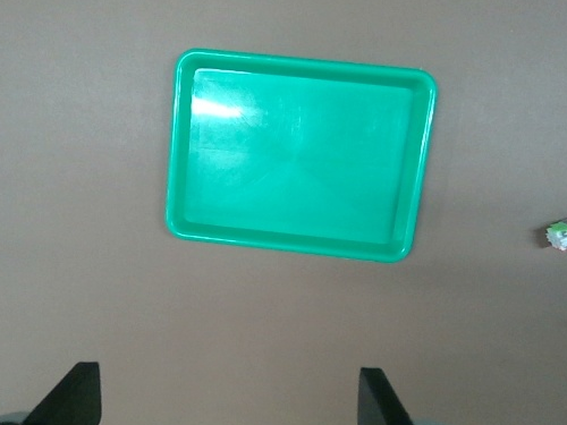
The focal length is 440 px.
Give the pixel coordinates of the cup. not in frame
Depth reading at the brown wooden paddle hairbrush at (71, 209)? brown wooden paddle hairbrush not found
